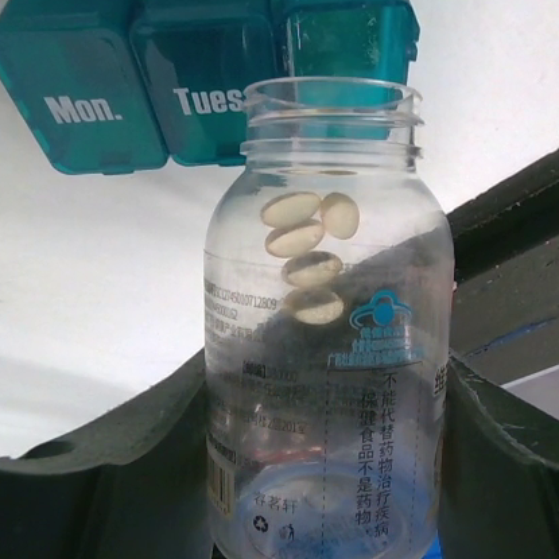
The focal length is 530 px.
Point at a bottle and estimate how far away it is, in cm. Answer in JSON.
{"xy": [327, 249], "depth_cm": 8.9}
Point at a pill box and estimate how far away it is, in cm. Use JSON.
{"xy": [55, 47], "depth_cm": 10.2}
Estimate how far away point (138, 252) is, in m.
0.194
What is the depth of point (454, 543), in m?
0.101
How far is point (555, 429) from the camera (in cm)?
8.4
